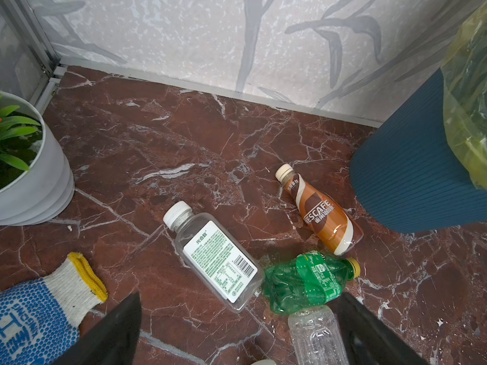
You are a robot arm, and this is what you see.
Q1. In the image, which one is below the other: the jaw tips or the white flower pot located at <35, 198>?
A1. The jaw tips appear below the white flower pot located at <35, 198> in the image.

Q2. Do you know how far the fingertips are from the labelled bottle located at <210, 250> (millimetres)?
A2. The fingertips are 198 mm from the labelled bottle located at <210, 250>.

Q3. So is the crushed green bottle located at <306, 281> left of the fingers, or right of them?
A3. I'd say right.

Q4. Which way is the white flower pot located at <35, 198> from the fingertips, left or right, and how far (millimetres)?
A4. Roughly 220 mm left for the white flower pot located at <35, 198>.

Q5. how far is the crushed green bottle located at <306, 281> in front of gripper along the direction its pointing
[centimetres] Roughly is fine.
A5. Around 15 cm to go.

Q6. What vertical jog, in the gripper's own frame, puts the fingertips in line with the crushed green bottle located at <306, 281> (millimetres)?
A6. The up/down offset of the crushed green bottle located at <306, 281> from the tool axis, in the end effector's frame, is 160 mm down.

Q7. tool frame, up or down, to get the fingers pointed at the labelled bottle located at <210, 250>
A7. For pointing at the labelled bottle located at <210, 250>, the required vertical shift in the gripper's frame is down.

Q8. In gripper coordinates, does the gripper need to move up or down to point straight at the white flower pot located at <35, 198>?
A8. To aim directly at the white flower pot located at <35, 198>, the end effector must shift, in its own frame, down.

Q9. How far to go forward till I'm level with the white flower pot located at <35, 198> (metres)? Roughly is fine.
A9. Approximately 0.14 m.

